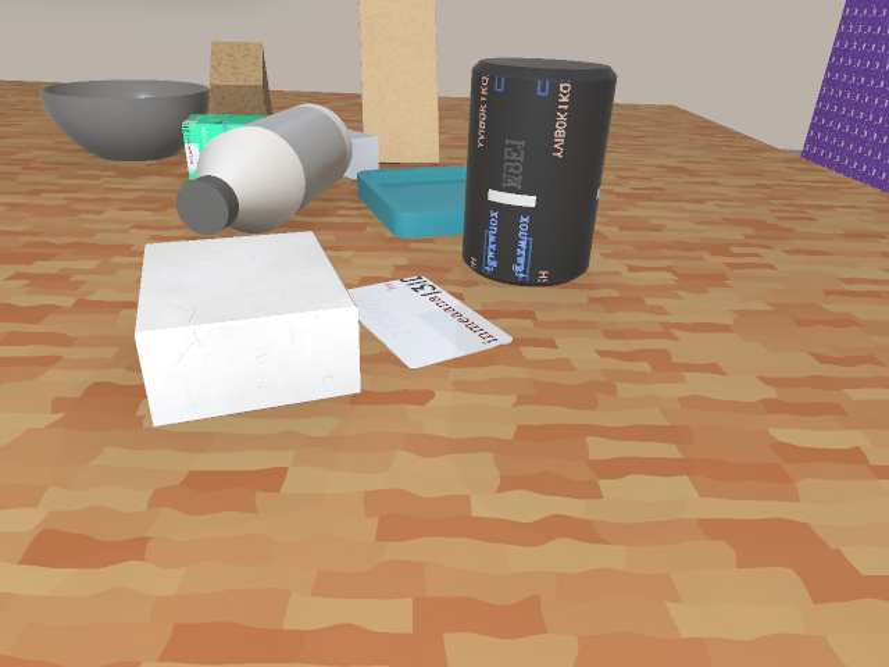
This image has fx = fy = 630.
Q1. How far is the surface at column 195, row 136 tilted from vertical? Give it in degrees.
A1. 0 degrees

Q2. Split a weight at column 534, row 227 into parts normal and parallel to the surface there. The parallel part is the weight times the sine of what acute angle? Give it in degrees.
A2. 90 degrees

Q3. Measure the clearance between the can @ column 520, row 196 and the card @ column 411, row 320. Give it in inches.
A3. 1.0 inches

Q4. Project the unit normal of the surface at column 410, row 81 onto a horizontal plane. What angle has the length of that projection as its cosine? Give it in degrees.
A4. 23 degrees

